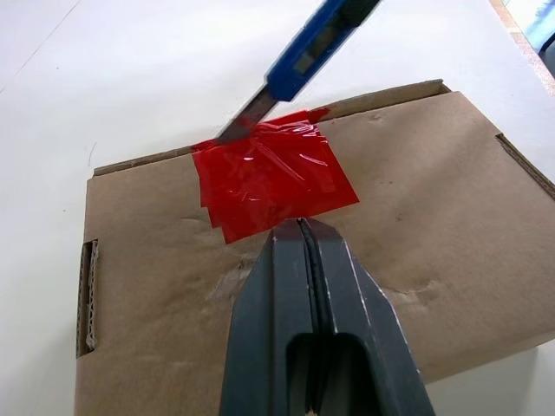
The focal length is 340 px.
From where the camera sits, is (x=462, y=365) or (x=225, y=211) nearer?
(x=462, y=365)

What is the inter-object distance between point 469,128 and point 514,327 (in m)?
0.072

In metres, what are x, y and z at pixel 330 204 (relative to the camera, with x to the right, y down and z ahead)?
(0.017, -0.001, 0.109)

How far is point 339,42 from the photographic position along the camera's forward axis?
0.332 ft

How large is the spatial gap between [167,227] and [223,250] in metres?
0.021

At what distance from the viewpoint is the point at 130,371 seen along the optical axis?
8.4 cm

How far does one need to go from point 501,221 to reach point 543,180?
2.3 cm

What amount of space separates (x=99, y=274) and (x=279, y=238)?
5.7 centimetres

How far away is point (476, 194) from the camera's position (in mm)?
107

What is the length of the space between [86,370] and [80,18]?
0.317 meters

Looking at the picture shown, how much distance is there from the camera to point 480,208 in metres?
0.104

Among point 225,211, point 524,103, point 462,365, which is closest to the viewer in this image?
point 462,365

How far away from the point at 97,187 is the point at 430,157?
11.8 cm

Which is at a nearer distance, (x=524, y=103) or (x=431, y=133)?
(x=431, y=133)

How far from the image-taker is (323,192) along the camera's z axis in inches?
4.38

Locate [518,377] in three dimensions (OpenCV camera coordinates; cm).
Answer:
(8.0, 5.7, 11.1)

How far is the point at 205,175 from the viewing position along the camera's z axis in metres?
0.120

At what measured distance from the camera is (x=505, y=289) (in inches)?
3.52

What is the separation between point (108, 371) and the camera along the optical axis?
3.31 inches

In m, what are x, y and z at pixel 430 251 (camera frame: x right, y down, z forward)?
(0.044, 0.013, 0.098)

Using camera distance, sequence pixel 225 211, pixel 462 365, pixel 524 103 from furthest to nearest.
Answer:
pixel 524 103 > pixel 225 211 > pixel 462 365

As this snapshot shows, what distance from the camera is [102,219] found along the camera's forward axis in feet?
0.367
